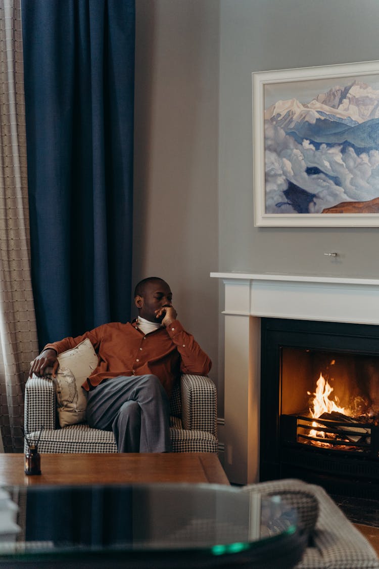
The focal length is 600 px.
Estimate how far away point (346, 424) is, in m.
3.141
